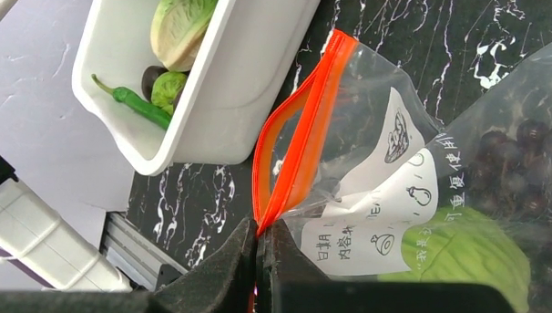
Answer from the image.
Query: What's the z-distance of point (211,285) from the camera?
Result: Roughly 8.3 centimeters from the viewpoint.
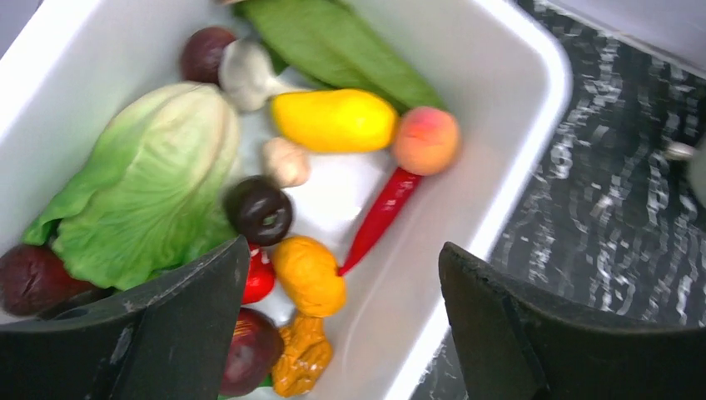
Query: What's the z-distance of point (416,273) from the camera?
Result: Roughly 30.8 centimeters from the viewpoint.
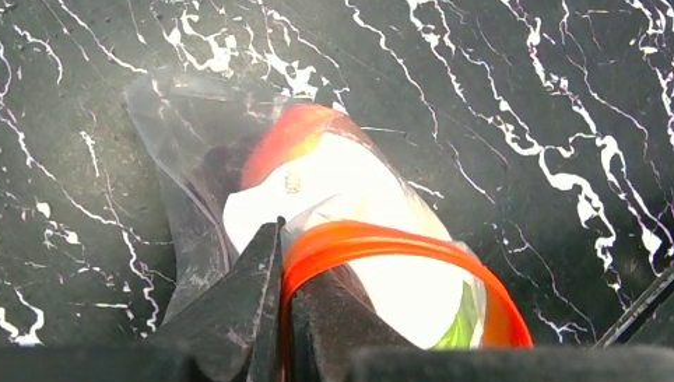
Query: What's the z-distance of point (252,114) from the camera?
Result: Roughly 36.5 centimeters from the viewpoint.
